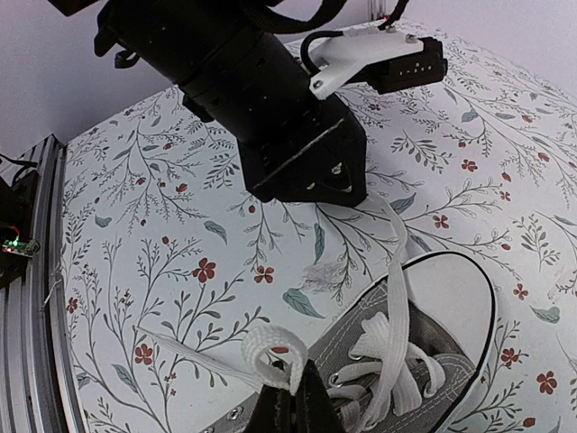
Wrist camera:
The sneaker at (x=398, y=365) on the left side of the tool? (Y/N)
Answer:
N.
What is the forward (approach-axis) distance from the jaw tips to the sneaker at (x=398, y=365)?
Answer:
0.7 centimeters forward.
